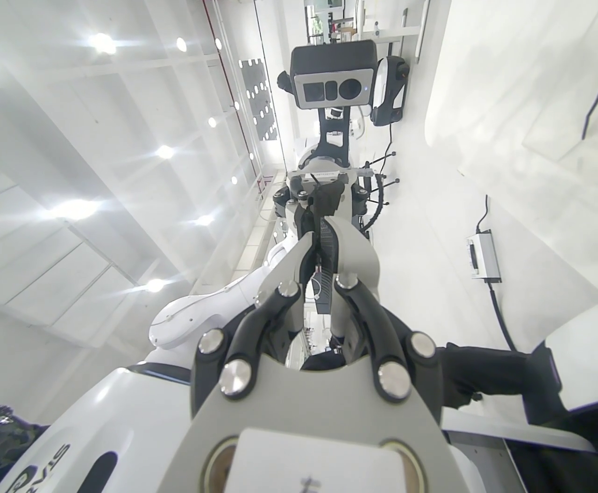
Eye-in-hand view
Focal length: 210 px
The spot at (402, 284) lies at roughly 101.4 inches from the camera.
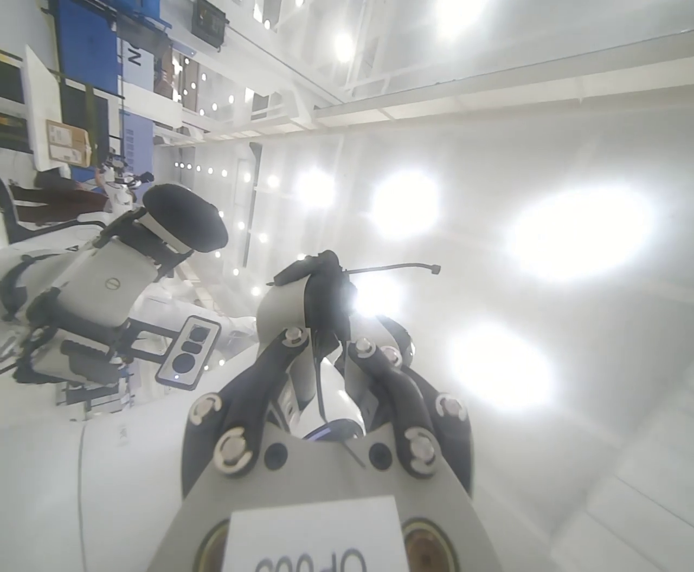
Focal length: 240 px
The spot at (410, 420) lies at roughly 2.7 inches from the camera.
